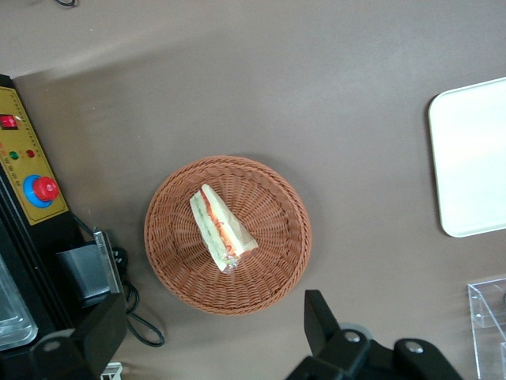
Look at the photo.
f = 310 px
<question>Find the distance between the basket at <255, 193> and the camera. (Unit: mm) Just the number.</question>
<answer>561</answer>
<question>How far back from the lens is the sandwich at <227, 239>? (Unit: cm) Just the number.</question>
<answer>47.5</answer>
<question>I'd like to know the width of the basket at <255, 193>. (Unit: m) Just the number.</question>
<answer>0.290</answer>
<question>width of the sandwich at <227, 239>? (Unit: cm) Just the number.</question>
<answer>6.4</answer>
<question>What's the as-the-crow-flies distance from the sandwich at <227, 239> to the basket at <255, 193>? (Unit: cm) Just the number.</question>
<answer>12.0</answer>
